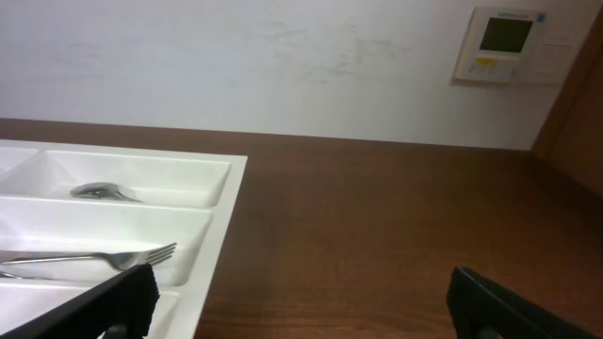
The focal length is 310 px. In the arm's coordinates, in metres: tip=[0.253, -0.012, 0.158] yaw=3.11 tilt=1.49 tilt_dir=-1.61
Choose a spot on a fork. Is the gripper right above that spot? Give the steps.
Fork: at (122, 260)
Spot straight below the gripper: below the picture
Offset right in the picture ≈ -0.164 m
Offset up in the picture ≈ 0.156 m
Picture right, in the arm's axes = (cos(yaw), sin(yaw)) = (cos(3.11), sin(3.11)) = (-1.000, 0.032)
Picture up, in the arm's axes = (-sin(yaw), cos(yaw)) = (-0.032, -1.000)
Move = offset right × picture right + offset up × picture up = -0.164 × (-1.000, 0.032) + 0.156 × (-0.032, -1.000) = (0.159, -0.161) m
Target = tip + move = (0.253, -0.012) + (0.159, -0.161) = (0.412, -0.173) m
Length of the move = √(0.159² + (-0.161)²) = 0.226 m
Lined up (within 0.02 m)? 0.226 ≥ 0.02, so no
